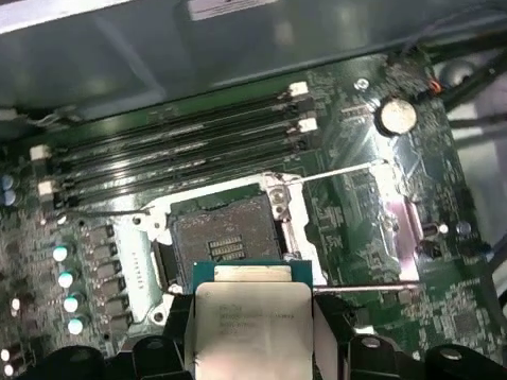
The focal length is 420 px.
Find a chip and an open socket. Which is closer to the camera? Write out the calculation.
Chip: pixel (250, 332), depth ≈ 15.2 cm
Open socket: pixel (219, 237), depth ≈ 23.7 cm
Compare the depths: 15.2 < 23.7
Closer: chip
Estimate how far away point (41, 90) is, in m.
0.19
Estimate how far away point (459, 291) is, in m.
0.24
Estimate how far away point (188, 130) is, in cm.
24.6
